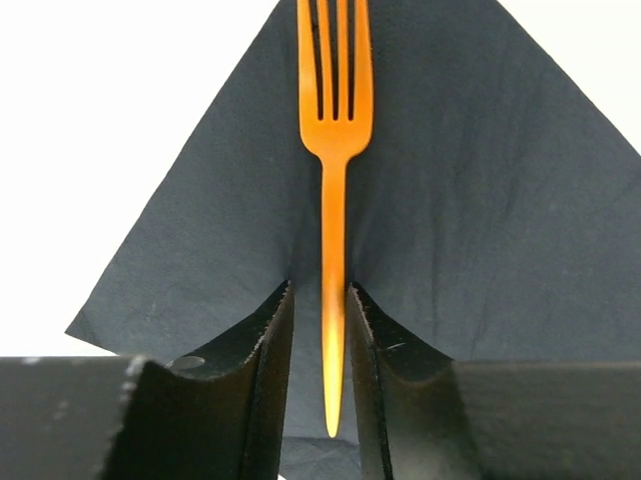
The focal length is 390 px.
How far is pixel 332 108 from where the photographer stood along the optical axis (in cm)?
12.1

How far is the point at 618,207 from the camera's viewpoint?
0.411ft

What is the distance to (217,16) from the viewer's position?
118mm

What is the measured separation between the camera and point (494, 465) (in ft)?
0.099

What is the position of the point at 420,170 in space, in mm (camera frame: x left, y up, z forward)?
(-31, 24, 129)

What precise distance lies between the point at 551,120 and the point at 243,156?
0.098 metres

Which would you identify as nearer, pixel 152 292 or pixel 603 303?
pixel 603 303

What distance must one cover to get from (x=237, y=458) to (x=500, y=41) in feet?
0.403

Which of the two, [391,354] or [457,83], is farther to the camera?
[457,83]

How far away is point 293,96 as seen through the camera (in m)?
0.123

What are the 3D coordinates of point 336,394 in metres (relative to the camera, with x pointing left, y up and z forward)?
(-0.005, -0.064, 0.164)

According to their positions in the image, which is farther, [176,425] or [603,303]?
[603,303]

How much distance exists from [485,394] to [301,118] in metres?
0.106

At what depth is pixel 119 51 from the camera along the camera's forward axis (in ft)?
0.413

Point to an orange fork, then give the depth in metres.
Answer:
(336, 120), 0.122 metres

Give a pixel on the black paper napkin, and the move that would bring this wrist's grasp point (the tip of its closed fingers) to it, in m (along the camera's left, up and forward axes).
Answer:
(481,200), offset (-0.053, 0.031, -0.019)

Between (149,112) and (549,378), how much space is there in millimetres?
139

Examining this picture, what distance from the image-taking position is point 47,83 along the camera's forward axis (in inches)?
5.25

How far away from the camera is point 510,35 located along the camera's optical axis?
110 millimetres
